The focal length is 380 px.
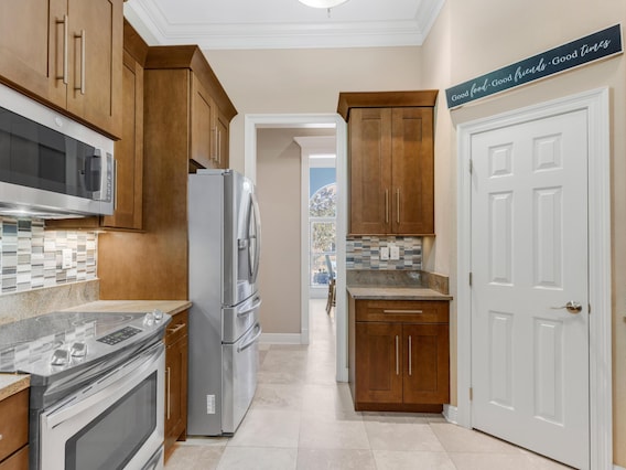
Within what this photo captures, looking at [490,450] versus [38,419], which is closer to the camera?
[38,419]

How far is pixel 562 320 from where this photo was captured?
235 centimetres

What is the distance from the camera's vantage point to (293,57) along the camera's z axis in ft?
12.1

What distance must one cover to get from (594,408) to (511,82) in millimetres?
2004

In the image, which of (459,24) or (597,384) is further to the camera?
(459,24)

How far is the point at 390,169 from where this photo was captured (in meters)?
3.26

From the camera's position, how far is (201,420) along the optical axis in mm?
2452

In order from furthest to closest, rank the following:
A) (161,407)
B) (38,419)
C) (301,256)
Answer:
1. (301,256)
2. (161,407)
3. (38,419)

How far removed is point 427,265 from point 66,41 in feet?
9.71

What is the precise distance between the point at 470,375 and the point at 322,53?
307 centimetres

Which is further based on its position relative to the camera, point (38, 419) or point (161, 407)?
point (161, 407)

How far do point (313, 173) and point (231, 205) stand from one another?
638cm

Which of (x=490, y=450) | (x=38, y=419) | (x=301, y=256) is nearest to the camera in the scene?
(x=38, y=419)

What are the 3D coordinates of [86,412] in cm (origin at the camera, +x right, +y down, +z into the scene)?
(-77, 60, 127)

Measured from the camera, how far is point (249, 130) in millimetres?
3682

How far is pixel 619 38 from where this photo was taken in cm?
210

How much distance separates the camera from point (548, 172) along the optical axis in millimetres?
2399

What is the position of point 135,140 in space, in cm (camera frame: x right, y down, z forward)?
(-113, -60, 239)

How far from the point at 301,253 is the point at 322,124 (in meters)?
1.74

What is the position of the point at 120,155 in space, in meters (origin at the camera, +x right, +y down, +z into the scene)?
(-1.14, -0.47, 2.21)

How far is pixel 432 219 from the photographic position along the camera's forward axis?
10.7ft

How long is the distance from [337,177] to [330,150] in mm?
1354

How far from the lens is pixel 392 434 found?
8.58 ft
